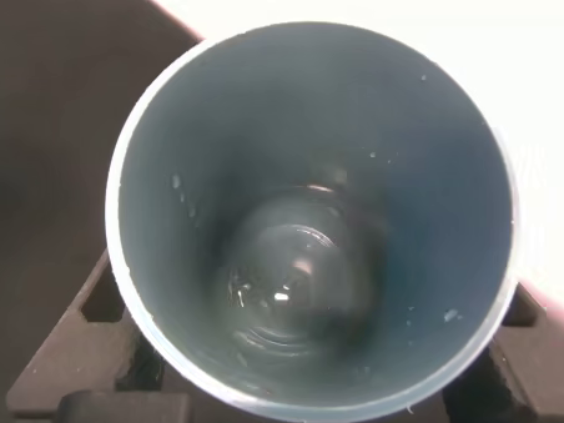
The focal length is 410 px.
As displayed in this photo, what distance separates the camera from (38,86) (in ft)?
0.946

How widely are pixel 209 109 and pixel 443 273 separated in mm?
65

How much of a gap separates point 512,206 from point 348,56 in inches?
1.70

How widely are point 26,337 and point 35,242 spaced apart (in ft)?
0.193

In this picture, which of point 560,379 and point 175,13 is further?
point 175,13

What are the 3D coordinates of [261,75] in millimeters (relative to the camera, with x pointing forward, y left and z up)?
(90, 5, 30)

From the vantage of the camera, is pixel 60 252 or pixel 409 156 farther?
pixel 60 252

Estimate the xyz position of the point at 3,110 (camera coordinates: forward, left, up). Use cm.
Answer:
(27.2, 19.4, 7.0)

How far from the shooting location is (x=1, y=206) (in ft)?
0.822

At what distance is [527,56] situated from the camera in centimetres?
38.3

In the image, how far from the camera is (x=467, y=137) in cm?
8.1

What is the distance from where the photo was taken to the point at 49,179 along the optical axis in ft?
0.884

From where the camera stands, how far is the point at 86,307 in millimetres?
83

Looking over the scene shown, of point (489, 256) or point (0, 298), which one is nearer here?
point (489, 256)

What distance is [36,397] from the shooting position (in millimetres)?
65

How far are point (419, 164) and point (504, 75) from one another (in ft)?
1.178

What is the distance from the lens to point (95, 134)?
295 millimetres

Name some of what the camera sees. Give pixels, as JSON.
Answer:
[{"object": "teal cup", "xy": [312, 218]}]
